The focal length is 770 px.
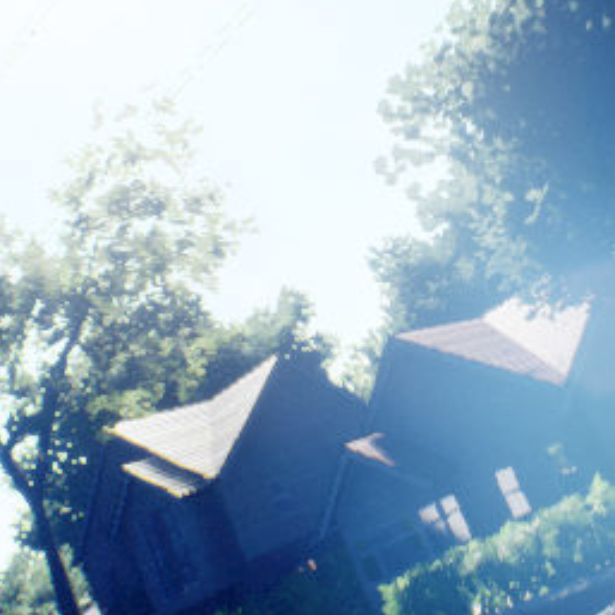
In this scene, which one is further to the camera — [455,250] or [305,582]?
[455,250]

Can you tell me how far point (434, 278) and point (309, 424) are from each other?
37.0 m

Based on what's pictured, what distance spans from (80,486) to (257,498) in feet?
126

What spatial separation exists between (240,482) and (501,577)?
21.5 m

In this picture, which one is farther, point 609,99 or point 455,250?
point 455,250

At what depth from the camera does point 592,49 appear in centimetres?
875

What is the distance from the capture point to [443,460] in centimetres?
2430

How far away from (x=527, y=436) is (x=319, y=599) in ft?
34.0

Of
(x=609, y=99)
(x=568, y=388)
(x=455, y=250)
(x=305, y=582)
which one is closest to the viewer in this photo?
(x=609, y=99)

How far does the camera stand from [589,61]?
7567 mm

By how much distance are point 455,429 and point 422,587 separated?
10.4m

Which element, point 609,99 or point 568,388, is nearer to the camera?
point 609,99

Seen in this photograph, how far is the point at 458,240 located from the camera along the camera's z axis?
232 ft

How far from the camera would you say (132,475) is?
109 feet

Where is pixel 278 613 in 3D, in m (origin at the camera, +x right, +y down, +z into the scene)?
(-0.59, 10.44, 28.58)

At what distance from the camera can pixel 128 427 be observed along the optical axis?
36.6m

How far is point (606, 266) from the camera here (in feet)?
38.8

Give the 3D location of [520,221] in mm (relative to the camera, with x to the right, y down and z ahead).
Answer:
(3758, -1522, 12907)

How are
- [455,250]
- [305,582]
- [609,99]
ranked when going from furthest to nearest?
[455,250]
[305,582]
[609,99]

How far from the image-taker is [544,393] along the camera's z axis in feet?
71.8

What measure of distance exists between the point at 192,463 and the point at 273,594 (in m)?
7.18

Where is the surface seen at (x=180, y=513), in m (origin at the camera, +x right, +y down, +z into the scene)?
(-4.36, 7.70, 32.24)

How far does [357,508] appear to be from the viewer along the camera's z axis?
25.9 m
